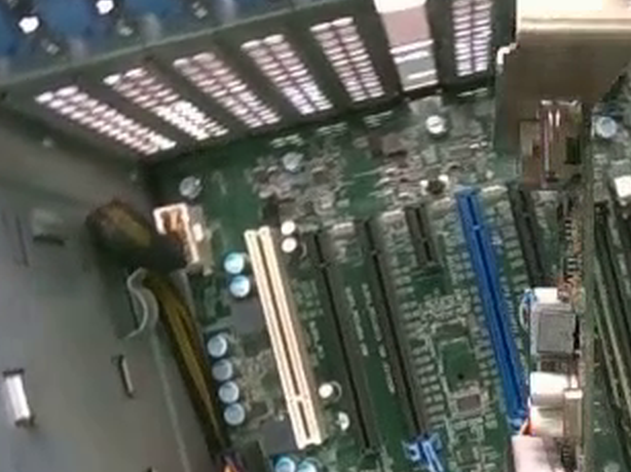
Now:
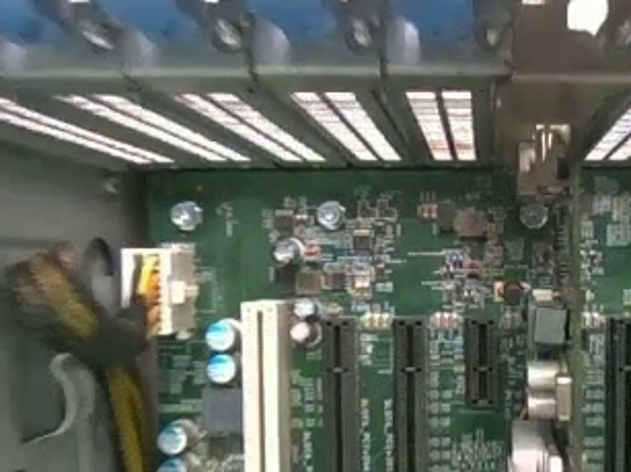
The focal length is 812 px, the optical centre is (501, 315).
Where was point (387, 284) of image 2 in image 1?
[344, 200]
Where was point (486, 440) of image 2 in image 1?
[441, 295]
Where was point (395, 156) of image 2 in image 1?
[328, 105]
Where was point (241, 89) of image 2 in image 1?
[214, 45]
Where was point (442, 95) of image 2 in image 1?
[335, 24]
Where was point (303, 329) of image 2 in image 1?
[291, 243]
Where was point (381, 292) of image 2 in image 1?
[341, 207]
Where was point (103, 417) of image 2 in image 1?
[165, 333]
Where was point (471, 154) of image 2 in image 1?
[379, 90]
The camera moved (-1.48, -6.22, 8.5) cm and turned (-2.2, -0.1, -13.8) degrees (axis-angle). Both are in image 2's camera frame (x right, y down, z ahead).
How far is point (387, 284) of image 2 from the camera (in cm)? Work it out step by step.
Same point in image 1: (344, 200)
Lens distortion: small
Corrected for the turn = (344, 200) rotated by (2.2, 0.1, 13.8) degrees = (380, 134)
Shift in y = 134 - 284 = -150 px
Pixels from centre = 134 - 315 = -181 px
Depth = (focal length * move down - pixels from centre * move ahead) / shift = (812 * (-6.22) - (-181) * 8.5) / (-150) = (-5050.64 - (-1538.5)) / (-150) = -3512.14 / (-150) = 23.4 cm
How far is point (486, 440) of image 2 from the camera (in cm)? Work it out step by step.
Same point in image 1: (441, 295)
Lens distortion: small
Corrected for the turn = (441, 295) rotated by (2.2, 0.1, 13.8) degrees = (453, 250)
Shift in y = 250 - 440 = -190 px
Pixels from centre = 250 - 315 = -65 px
Depth = (focal length * move down - pixels from centre * move ahead) / shift = (812 * (-6.22) - (-65) * 8.5) / (-190) = (-5050.64 - (-552.5)) / (-190) = -4498.14 / (-190) = 23.7 cm
